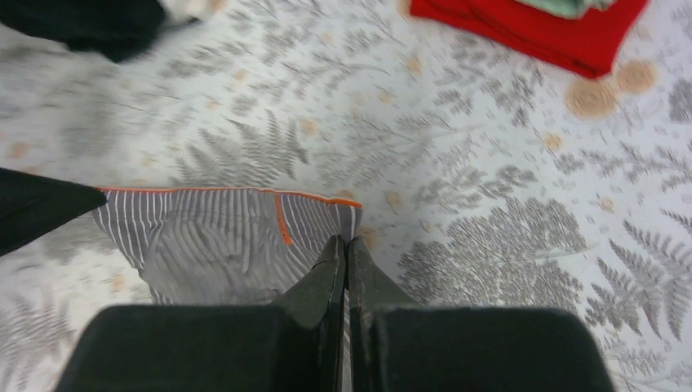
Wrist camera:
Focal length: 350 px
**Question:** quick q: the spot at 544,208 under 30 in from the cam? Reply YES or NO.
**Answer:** YES

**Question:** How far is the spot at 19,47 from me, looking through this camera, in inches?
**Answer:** 16.3

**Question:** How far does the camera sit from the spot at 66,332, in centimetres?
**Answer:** 34.0

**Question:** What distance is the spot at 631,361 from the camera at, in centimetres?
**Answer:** 26.4

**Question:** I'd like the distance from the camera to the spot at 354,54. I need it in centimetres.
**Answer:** 34.8

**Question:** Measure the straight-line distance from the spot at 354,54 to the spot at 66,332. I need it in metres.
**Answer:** 0.392

